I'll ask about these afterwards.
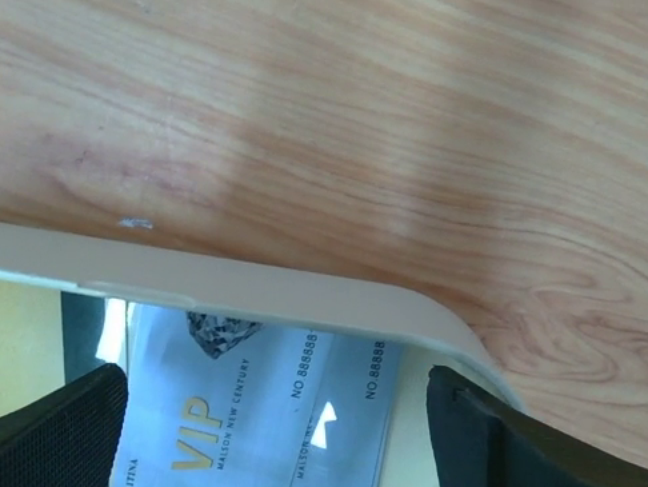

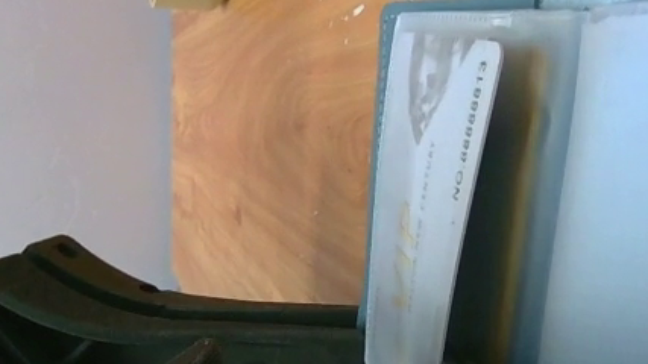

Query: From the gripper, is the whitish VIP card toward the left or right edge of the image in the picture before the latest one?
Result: left
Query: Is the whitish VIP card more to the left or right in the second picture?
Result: right
